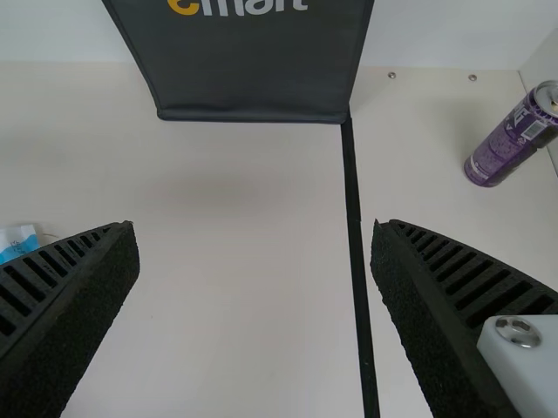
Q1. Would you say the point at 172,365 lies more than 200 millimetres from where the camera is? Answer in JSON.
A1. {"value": true}

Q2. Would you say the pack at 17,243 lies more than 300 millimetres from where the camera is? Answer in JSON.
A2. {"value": true}

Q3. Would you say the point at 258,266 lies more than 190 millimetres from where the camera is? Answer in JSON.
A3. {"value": true}

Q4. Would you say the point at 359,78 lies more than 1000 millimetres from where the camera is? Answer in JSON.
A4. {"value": false}

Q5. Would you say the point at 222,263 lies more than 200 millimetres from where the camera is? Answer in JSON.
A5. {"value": true}

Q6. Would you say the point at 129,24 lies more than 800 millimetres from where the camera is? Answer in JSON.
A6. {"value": false}

